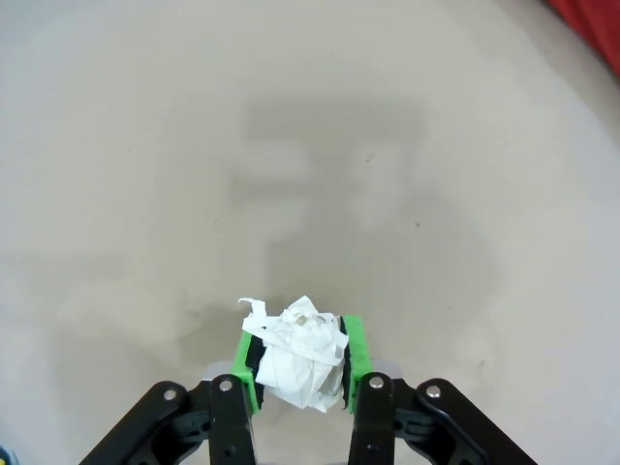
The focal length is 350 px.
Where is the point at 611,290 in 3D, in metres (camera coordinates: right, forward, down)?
(0.192, 0.163, 0.031)

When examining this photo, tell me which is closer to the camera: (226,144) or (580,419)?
(226,144)

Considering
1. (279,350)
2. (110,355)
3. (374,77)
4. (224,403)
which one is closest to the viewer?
(224,403)

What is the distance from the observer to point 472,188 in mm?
151

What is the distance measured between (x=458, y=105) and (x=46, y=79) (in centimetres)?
21.5

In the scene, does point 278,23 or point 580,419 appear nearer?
point 278,23

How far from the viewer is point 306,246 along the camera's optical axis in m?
0.156

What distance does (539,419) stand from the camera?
18.0cm

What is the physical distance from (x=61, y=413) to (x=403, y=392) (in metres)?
0.228

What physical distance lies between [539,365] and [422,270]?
0.106 meters

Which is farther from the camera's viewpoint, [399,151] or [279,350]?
[399,151]

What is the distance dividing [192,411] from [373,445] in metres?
0.052

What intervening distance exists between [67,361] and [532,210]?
10.90 inches

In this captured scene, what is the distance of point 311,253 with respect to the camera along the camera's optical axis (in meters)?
0.157

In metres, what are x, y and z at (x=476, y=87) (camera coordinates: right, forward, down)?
(0.078, 0.142, -0.072)

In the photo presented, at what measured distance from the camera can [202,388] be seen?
100mm

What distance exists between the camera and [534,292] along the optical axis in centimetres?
16.2

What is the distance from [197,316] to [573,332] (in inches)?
8.55

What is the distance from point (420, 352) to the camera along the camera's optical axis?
0.548 ft

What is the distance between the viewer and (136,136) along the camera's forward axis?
146 millimetres

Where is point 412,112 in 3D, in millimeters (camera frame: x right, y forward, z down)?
(45, 145, -57)

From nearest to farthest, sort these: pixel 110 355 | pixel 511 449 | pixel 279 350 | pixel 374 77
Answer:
pixel 511 449 < pixel 279 350 < pixel 374 77 < pixel 110 355

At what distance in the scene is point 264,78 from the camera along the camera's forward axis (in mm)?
142
